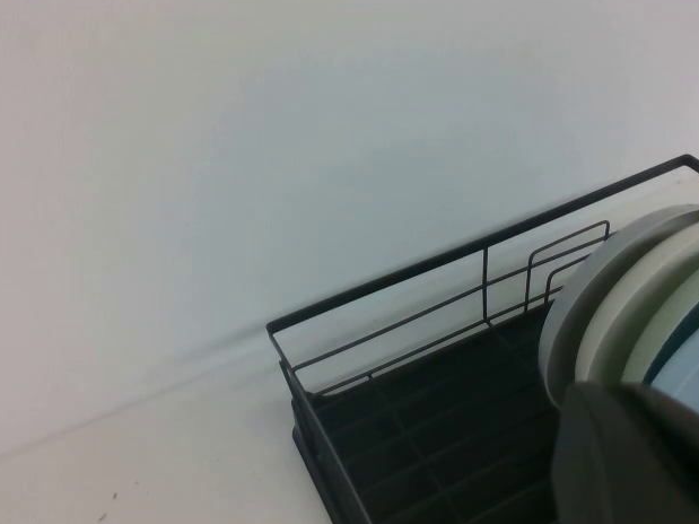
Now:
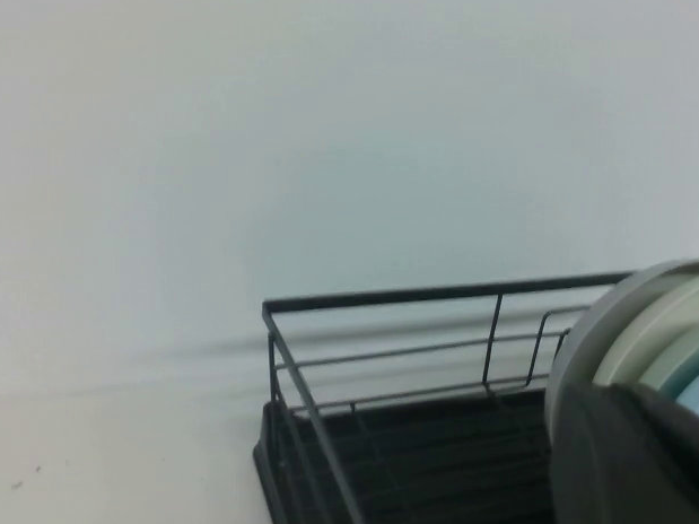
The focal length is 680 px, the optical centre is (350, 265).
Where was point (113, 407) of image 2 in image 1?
[159, 414]
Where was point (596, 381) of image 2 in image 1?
[581, 365]
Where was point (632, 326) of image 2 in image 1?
[608, 317]
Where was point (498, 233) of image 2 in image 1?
[477, 177]
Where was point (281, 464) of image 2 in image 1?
[319, 457]
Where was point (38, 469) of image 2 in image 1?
[114, 495]
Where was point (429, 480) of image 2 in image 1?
[449, 439]
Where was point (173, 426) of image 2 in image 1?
[216, 424]
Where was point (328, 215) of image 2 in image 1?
[308, 210]
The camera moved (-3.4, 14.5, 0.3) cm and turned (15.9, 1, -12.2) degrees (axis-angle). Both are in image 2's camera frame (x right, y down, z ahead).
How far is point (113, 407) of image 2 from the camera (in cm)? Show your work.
Match in image 1: (159, 414)
Lens distortion: small
Corrected for the turn = (159, 414) rotated by (-15.9, -1, 12.2) degrees = (75, 578)
Disparity in y = 578 - 407 = 171 px
Pixels from centre = 578 - 265 = 313 px
Depth = (focal length * move down - pixels from centre * move ahead) / disparity = (680 * 14.5 - 313 * 0.3) / 171 = (9860 - 93.9) / 171 = 9766.1 / 171 = 57.1 cm
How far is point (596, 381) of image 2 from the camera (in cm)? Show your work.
Match in image 1: (581, 365)
Lens distortion: small
Corrected for the turn = (581, 365) rotated by (-15.9, -1, 12.2) degrees = (539, 621)
Disparity in y = 621 - 381 = 240 px
Pixels from centre = 621 - 265 = 356 px
Depth = (focal length * move down - pixels from centre * move ahead) / disparity = (680 * 14.5 - 356 * 0.3) / 240 = (9860 - 106.8) / 240 = 9753.2 / 240 = 40.6 cm
